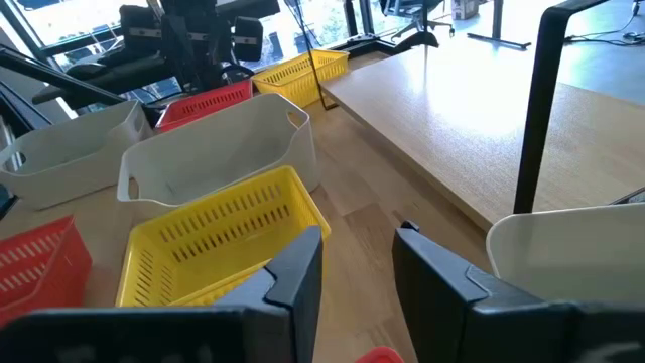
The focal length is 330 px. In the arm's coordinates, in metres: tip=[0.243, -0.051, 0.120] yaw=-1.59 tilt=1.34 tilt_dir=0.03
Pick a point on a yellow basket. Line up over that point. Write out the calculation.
Yellow basket: pixel (200, 247)
Going straight down, the gripper lands: below the image
Gap right in the image ≈ -0.162 m
Gap up in the image ≈ 0.144 m
Image right, in the arm's axes = (cos(yaw), sin(yaw)) = (cos(-1.59), sin(-1.59)) = (-0.019, -1.000)
Image up, in the arm's axes = (-sin(yaw), cos(yaw)) = (1.000, -0.019)
Move = gap right × image right + gap up × image up = -0.162 × (-0.019, -1.000) + 0.144 × (1.000, -0.019) = (0.147, 0.159) m
Goal = tip + move = (0.243, -0.051) + (0.147, 0.159) = (0.390, 0.108) m
Distance to move = √(0.147² + 0.159²) = 0.217 m
Lined up already (within 0.02 m)? 0.217 ≥ 0.02, so no
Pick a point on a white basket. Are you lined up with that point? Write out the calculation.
White basket: pixel (245, 140)
Going straight down, the gripper lands: below the image
Gap right in the image ≈ -0.139 m
Gap up in the image ≈ 0.299 m
Image right, in the arm's axes = (cos(yaw), sin(yaw)) = (cos(-1.59), sin(-1.59)) = (-0.019, -1.000)
Image up, in the arm's axes = (-sin(yaw), cos(yaw)) = (1.000, -0.019)
Move = gap right × image right + gap up × image up = -0.139 × (-0.019, -1.000) + 0.299 × (1.000, -0.019) = (0.302, 0.133) m
Goal = tip + move = (0.243, -0.051) + (0.302, 0.133) = (0.545, 0.082) m
Distance to move = √(0.302² + 0.133²) = 0.330 m
Lined up (within 0.02 m)? 0.330 ≥ 0.02, so no
